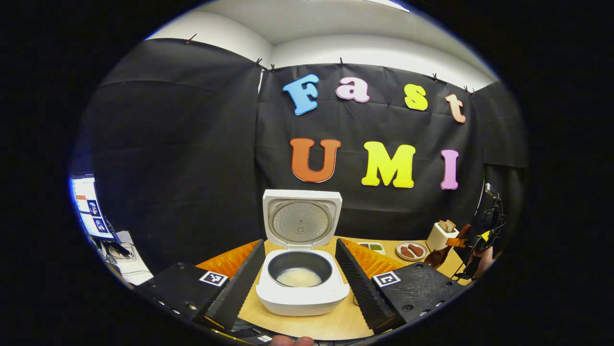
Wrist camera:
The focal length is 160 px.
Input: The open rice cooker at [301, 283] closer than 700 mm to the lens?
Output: Yes
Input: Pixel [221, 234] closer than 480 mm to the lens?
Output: No
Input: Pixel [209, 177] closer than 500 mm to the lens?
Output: No
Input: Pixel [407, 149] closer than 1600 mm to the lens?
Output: Yes
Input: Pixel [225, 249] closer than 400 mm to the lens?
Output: No
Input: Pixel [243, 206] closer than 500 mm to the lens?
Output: No
